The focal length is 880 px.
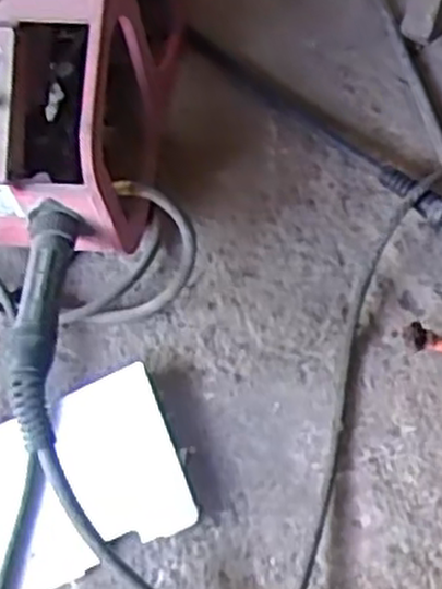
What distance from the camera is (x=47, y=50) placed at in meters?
0.866

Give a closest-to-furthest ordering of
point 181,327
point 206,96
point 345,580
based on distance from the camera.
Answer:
point 345,580
point 181,327
point 206,96

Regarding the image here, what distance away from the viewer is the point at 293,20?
1138 mm

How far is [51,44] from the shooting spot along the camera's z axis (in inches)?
33.70

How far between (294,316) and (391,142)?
0.257 m

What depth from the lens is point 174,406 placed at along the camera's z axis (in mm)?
936

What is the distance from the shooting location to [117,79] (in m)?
1.040

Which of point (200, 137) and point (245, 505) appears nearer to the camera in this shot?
point (245, 505)

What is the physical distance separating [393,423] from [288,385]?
0.115m

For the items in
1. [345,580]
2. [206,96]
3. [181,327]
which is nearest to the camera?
[345,580]

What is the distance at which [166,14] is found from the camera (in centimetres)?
111.4

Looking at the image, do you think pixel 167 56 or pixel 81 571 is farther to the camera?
pixel 167 56

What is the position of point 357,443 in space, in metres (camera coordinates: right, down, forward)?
(0.139, 0.151, 0.898)

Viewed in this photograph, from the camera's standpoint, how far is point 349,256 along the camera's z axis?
0.985 meters

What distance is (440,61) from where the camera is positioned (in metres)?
1.080

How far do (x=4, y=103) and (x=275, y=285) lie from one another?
1.161ft

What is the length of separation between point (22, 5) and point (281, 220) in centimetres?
38.2

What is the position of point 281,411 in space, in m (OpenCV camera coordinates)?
(0.063, 0.121, 0.922)

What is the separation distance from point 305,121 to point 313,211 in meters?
0.127

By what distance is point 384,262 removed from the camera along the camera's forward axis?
0.982m

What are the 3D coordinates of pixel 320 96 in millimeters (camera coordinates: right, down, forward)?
(126, -251, 1093)

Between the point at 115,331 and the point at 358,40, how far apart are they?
0.501m

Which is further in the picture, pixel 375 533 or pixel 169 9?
pixel 169 9
